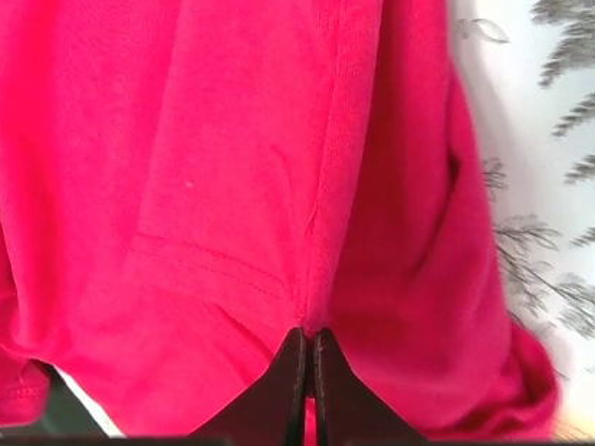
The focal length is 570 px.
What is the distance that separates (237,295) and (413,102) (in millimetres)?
93

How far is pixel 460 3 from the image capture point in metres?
0.139

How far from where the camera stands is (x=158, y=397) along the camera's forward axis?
0.259 m

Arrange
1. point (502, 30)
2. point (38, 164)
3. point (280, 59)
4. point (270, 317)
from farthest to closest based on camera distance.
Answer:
point (38, 164), point (270, 317), point (280, 59), point (502, 30)

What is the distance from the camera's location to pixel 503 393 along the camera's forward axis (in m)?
0.162

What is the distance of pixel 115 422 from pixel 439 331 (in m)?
0.198

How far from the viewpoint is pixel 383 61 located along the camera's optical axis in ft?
0.465

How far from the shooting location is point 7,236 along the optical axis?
0.231 metres

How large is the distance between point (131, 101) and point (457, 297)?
0.125 m

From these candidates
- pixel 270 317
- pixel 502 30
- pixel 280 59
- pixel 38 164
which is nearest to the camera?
pixel 502 30

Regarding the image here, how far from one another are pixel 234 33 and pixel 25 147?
104 mm

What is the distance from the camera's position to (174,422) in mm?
258

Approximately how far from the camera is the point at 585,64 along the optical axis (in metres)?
0.131

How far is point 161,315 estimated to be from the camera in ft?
0.776

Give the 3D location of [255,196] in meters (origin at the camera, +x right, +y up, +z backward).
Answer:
(-0.013, 0.008, -0.178)

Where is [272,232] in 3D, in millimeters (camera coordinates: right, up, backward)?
(-8, -3, -179)

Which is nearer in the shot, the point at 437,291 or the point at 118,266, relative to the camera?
the point at 437,291

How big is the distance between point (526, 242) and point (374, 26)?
72mm

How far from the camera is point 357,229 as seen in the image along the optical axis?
0.158m

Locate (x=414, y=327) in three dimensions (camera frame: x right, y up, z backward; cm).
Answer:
(3.3, -3.0, -15.9)

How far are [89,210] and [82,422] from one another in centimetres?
16.0

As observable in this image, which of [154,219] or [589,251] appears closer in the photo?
[589,251]
